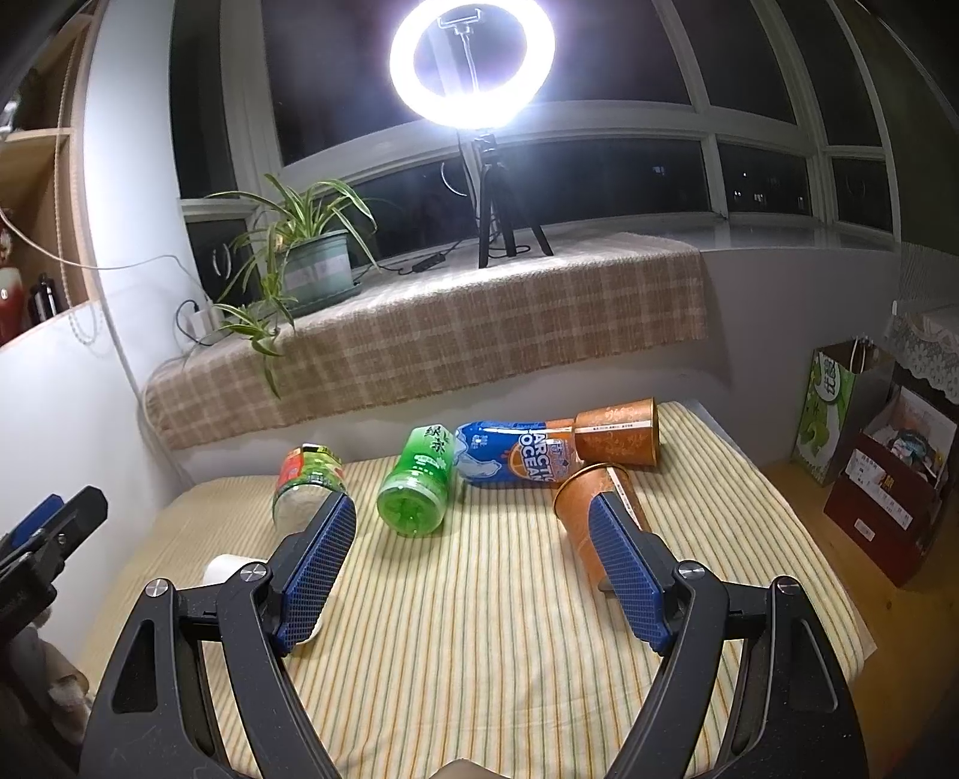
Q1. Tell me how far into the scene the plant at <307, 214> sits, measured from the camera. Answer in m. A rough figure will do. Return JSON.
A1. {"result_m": 0.48}

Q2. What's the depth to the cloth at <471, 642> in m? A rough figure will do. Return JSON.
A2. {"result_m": 0.22}

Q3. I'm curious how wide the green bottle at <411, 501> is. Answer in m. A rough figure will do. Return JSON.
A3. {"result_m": 0.06}

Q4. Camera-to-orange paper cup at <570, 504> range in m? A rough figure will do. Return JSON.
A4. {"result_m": 0.26}

